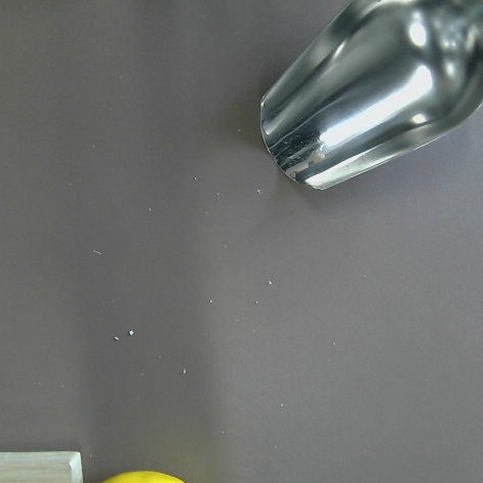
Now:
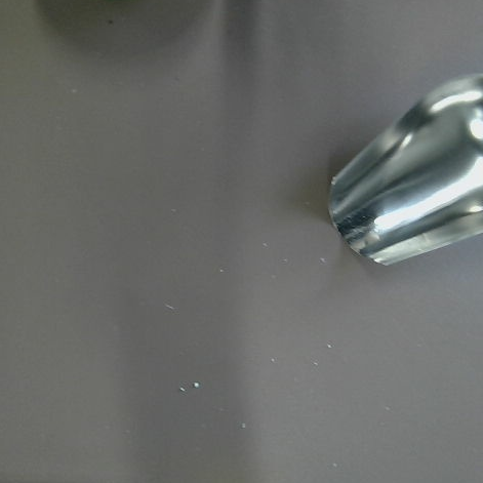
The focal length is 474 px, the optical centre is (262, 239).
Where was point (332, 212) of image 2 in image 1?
[265, 135]
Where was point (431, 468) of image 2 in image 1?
[383, 402]
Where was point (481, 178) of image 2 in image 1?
[422, 88]
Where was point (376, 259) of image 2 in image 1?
[314, 185]
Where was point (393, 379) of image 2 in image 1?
[339, 314]
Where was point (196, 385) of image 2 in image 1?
[131, 333]
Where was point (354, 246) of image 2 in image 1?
[290, 173]
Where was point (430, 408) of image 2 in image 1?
[379, 341]
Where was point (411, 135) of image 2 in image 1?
[344, 43]
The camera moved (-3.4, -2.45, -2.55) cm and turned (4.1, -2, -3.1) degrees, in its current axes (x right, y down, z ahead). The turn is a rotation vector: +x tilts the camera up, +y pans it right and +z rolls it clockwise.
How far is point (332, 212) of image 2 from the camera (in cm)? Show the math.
In image 1: (265, 135)
Lens distortion: small
With the camera's turn undone = (265, 135) rotated by (-4.1, 2, 3.1) degrees = (286, 171)
Shift in x = 286 - 332 = -46 px
Pixels from centre = 286 - 262 = 24 px
Depth = (focal length × move right - pixels from centre × move ahead) / shift = (474 × (-3.4) - 24 × (-2.55)) / (-46) = (-1611.6 - (-61.2)) / (-46) = -1550.4 / (-46) = 33.7 cm
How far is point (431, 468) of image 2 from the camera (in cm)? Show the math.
In image 1: (383, 402)
Lens distortion: small
With the camera's turn undone = (383, 402) rotated by (-4.1, 2, 3.1) degrees = (394, 450)
Shift in x = 394 - 431 = -37 px
Pixels from centre = 394 - 262 = 132 px
Depth = (focal length × move right - pixels from centre × move ahead) / shift = (474 × (-3.4) - 132 × (-2.55)) / (-37) = (-1611.6 - (-336.6)) / (-37) = -1275 / (-37) = 34.5 cm
